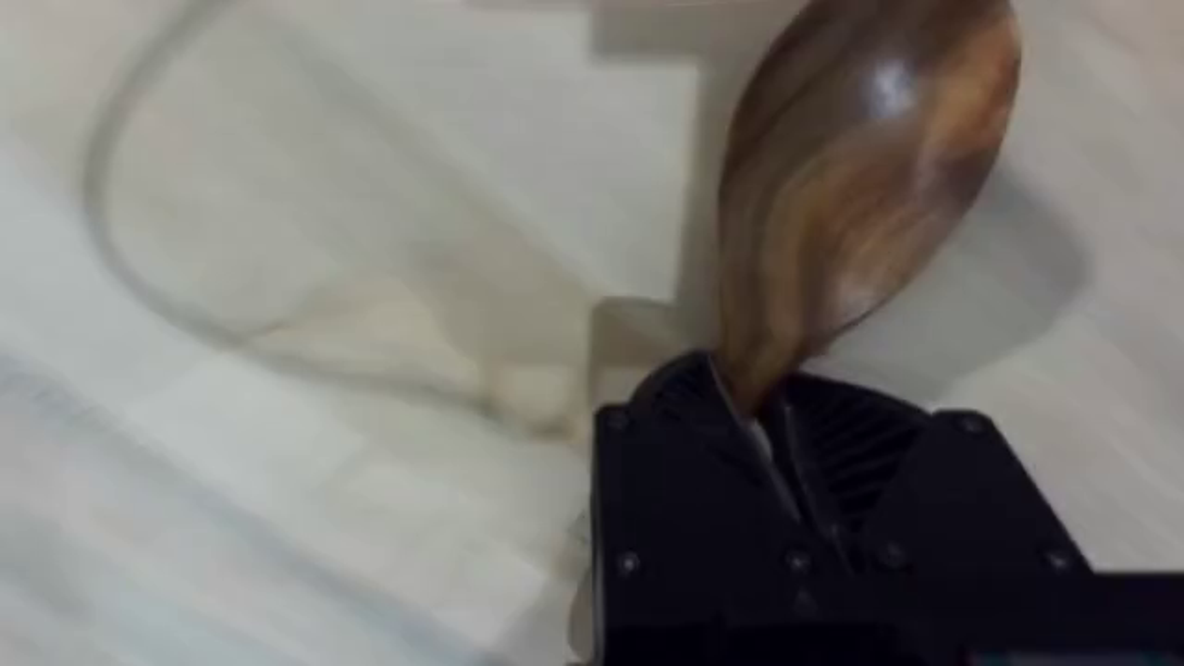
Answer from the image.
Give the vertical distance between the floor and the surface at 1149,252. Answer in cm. Around 0.0 centimetres
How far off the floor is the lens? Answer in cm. Around 19.0 centimetres
